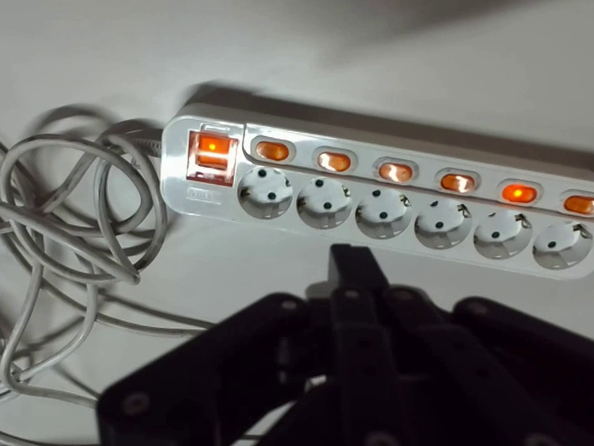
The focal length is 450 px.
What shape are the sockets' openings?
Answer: Round
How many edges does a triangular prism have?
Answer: Nine edges
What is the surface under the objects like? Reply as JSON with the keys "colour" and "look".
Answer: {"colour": "pale grey or white", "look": "plain and smooth"}
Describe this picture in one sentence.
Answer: A dark robotic gripper is near a white power strip with a row of sockets and orange switches, with a tangled grey cable lying to the left.
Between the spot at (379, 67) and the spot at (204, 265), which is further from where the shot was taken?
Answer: The spot at (204, 265).
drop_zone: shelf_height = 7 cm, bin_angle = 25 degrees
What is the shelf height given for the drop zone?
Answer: The shelf height for the drop zone is 7 cm.
